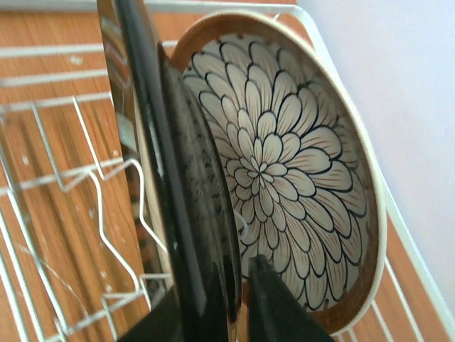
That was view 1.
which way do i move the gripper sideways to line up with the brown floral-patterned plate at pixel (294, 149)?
right
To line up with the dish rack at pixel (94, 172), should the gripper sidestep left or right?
left
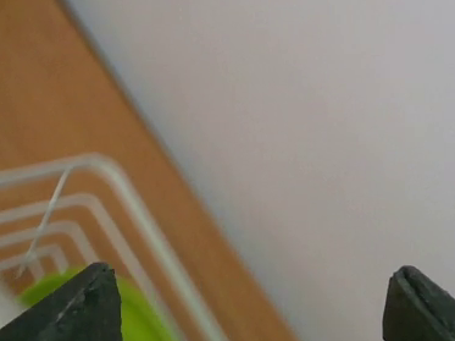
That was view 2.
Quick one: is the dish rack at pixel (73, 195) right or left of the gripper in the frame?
left
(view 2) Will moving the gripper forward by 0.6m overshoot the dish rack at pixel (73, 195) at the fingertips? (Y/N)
Y
